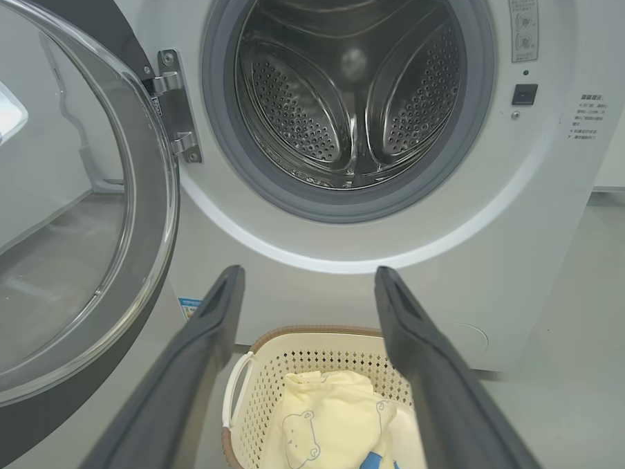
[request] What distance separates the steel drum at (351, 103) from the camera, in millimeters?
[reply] The depth is 419 mm.
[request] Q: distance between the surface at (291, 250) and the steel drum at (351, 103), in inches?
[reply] approx 8.8 in
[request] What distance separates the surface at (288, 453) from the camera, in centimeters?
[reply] Its depth is about 43.3 cm.
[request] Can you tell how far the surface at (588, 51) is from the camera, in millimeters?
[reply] Estimated at 303 mm.
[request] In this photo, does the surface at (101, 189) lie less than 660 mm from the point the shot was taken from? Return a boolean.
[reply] True
